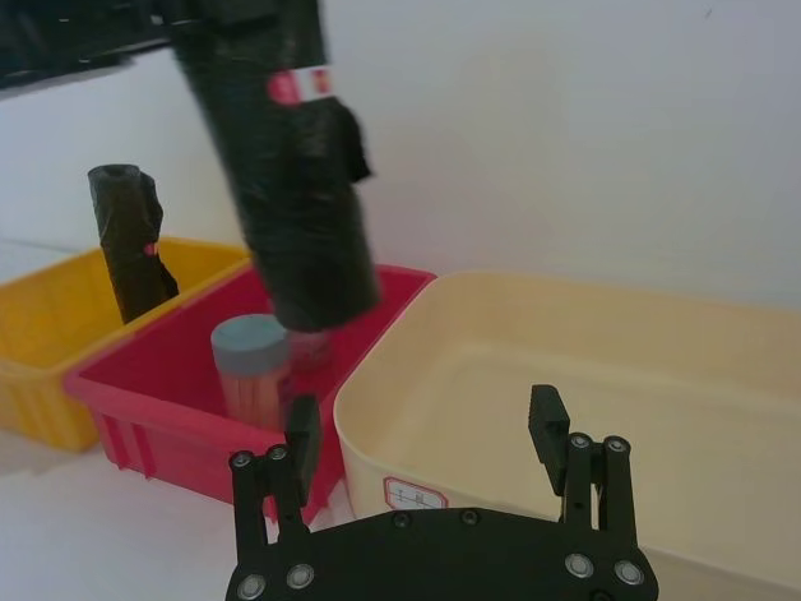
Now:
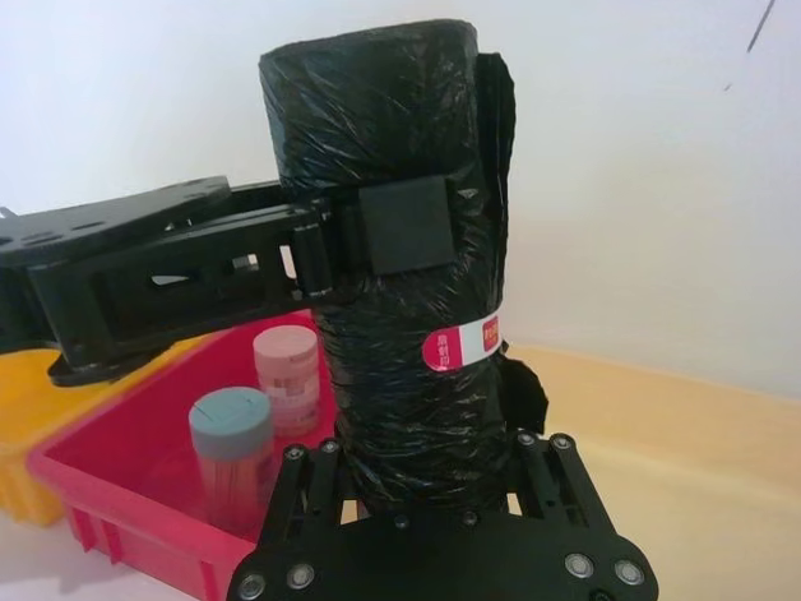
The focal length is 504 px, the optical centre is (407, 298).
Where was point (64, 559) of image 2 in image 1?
[101, 476]
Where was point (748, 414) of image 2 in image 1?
[737, 324]
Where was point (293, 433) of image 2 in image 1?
[304, 366]
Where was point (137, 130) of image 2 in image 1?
[136, 93]
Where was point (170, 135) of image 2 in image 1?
[169, 96]
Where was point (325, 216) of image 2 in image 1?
moved
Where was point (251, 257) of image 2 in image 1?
moved
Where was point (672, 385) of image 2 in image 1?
[666, 303]
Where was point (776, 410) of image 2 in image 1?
[763, 318]
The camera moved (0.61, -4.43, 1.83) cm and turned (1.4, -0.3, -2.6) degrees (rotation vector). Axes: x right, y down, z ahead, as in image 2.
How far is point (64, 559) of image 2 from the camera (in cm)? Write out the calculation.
In image 1: (101, 476)
Lens distortion: small
Corrected for the turn = (101, 476) rotated by (-1.4, 0.3, 2.6) degrees = (94, 475)
Disparity in y = 475 - 559 = -84 px
Pixels from centre = 475 - 298 = 177 px
Depth = (focal length × move down - pixels from centre × move ahead) / disparity = (504 × (-4.43) - 177 × 1.83) / (-84) = (-2232.72 - 323.91) / (-84) = -2556.63 / (-84) = 30.4 cm
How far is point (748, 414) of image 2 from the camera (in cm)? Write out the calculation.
In image 1: (737, 324)
Lens distortion: small
Corrected for the turn = (737, 324) rotated by (-1.4, 0.3, 2.6) degrees = (740, 352)
Disparity in y = 352 - 414 = -62 px
Pixels from centre = 352 - 298 = 54 px
Depth = (focal length × move down - pixels from centre × move ahead) / disparity = (504 × (-4.43) - 54 × 1.83) / (-62) = (-2232.72 - 98.82) / (-62) = -2331.54 / (-62) = 37.6 cm
